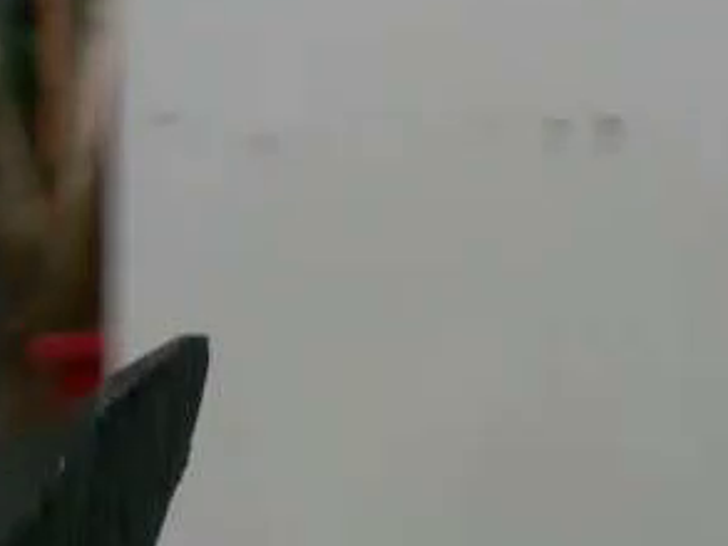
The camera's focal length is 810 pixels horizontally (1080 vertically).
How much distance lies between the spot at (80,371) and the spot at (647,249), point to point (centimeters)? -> ~49.2 cm
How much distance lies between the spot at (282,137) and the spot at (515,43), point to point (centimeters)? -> ~15.6 cm
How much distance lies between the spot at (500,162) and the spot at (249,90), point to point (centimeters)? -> ~17.0 cm
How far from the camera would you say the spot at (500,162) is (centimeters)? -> ~49.0 cm
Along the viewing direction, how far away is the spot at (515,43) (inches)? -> ~19.3 in
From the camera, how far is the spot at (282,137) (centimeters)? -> ~53.6 cm
